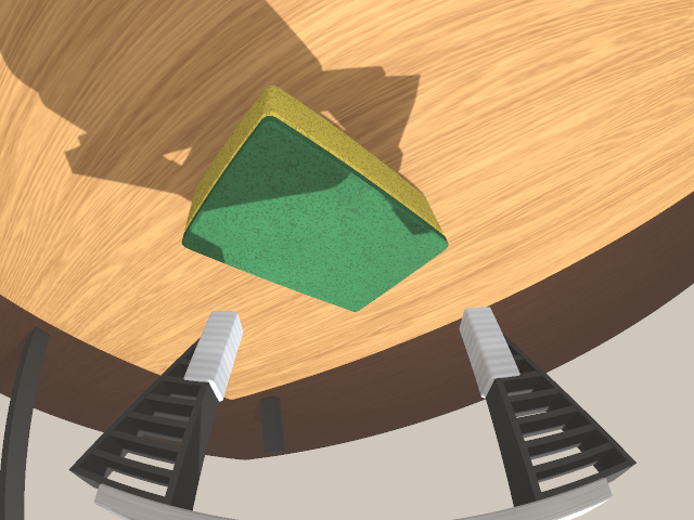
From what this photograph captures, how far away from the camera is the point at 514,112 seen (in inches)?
5.13

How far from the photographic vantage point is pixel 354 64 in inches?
4.23

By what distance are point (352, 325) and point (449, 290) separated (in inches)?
3.10

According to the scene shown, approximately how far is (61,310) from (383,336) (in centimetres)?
26.7

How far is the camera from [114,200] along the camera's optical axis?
0.428 feet

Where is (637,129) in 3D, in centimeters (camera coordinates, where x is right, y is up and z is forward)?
(18.4, 8.3, 14.1)

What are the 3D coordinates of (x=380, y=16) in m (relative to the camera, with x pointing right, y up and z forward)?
(0.012, 0.086, 0.094)

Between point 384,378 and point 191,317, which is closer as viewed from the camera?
point 191,317

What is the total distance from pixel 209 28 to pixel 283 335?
213 millimetres

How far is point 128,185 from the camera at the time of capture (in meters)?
0.13

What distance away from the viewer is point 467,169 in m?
0.15

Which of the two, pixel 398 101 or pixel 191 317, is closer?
pixel 398 101

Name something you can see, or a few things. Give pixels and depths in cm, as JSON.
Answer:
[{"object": "sponge", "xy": [310, 208], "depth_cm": 11.3}]

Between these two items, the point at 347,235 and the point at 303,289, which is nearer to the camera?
the point at 347,235

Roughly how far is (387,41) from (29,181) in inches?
6.96

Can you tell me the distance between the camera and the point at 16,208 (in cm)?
11.4

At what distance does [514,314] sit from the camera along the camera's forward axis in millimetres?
1871

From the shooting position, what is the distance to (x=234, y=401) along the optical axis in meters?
2.26
